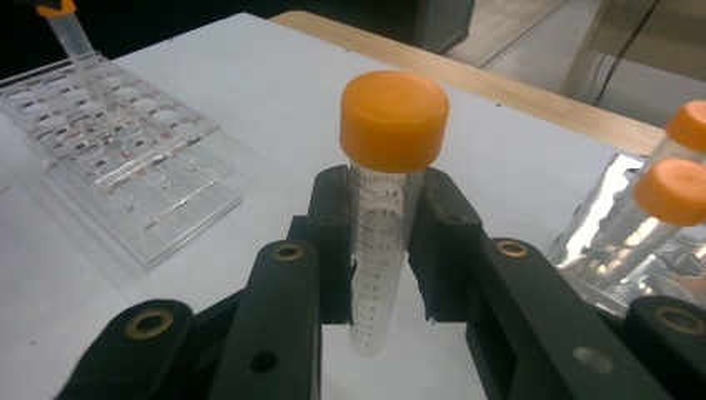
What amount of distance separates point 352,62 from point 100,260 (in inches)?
12.95

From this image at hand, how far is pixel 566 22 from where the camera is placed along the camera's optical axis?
2.35 metres

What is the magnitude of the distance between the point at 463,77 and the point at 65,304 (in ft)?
1.47

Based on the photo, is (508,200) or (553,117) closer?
(508,200)

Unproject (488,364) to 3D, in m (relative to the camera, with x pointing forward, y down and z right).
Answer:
(0.072, 0.033, 0.027)

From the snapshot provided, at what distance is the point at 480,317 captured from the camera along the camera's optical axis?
7.6 cm

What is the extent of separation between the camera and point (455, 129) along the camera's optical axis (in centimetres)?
34.3

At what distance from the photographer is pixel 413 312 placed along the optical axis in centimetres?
21.6

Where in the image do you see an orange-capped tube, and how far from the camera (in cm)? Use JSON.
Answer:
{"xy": [383, 207], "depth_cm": 7.3}

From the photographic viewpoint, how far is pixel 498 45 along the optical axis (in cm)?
208.7

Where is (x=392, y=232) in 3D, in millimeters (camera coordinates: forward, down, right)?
(80, 7, 9)

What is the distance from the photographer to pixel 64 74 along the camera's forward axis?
0.865ft

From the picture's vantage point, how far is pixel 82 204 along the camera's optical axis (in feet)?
0.89

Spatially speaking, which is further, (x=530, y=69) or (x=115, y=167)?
(x=530, y=69)

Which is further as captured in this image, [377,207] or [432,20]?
[432,20]

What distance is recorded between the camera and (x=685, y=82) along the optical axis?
179.6 cm

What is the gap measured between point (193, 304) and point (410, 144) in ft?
0.67

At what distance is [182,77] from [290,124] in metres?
0.16
